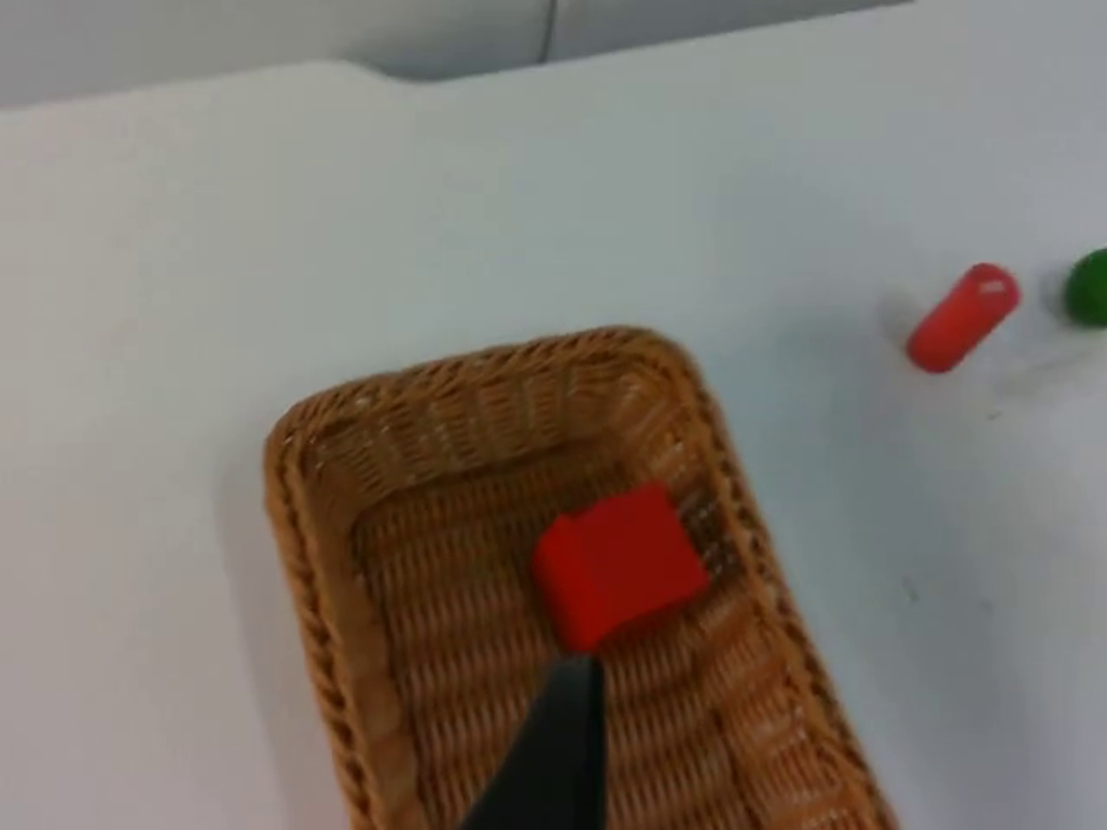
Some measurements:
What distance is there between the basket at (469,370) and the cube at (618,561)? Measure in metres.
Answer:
About 0.103 metres apart.
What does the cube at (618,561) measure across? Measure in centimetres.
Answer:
Maybe 6.5 centimetres.
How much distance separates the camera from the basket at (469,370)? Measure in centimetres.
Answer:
It's 44.9 centimetres away.
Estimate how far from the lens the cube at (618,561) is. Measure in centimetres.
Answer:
41.7 centimetres from the camera.
